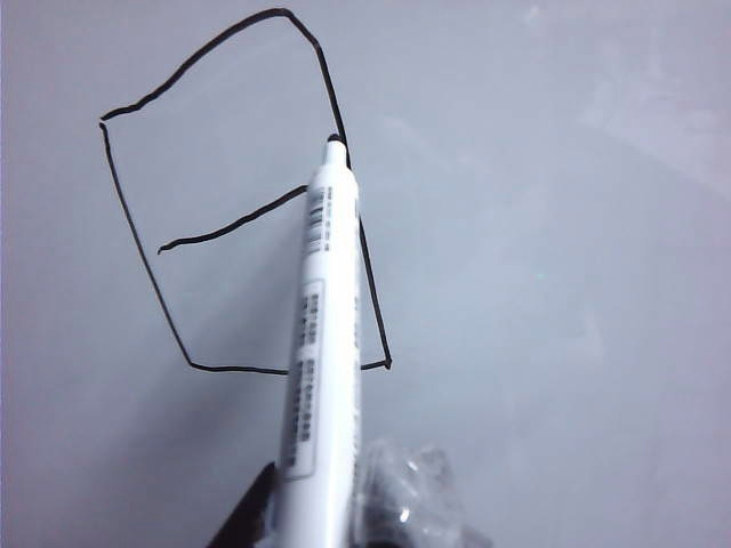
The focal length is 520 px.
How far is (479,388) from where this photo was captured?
0.714ft

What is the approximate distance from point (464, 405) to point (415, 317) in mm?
47

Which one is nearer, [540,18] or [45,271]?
[540,18]

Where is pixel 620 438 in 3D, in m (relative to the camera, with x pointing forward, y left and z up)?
(0.217, -0.103, -0.069)

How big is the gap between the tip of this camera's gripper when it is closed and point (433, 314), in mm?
117

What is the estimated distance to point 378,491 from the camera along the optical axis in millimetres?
87

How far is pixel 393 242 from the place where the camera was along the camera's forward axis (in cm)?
19.7

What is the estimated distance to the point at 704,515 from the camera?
0.742ft

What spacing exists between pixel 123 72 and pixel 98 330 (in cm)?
11.4

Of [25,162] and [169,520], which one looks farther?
[169,520]

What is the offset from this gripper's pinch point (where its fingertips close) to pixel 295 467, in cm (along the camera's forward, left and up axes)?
(-0.8, 0.4, 0.4)

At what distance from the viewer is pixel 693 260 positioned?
18.3cm

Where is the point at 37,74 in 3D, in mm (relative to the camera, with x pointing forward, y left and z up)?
(186, 120, 71)

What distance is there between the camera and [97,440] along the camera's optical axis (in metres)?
0.265

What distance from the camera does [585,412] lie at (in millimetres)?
214

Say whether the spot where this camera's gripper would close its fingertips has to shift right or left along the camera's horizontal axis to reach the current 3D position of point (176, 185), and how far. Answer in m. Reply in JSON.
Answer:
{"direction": "left", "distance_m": 0.066}

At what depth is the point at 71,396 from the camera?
0.832ft

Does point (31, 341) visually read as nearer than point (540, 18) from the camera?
No

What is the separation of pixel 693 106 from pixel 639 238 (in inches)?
1.76

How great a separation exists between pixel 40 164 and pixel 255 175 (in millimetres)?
85

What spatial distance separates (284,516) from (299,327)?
3.9 centimetres

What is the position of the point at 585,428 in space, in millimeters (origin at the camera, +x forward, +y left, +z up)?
(217, -89, -65)

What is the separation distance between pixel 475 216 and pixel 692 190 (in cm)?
7.1

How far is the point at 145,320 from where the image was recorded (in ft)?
0.750

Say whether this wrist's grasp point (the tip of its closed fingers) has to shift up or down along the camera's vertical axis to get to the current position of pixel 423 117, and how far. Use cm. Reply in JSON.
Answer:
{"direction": "up", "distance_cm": 9.0}
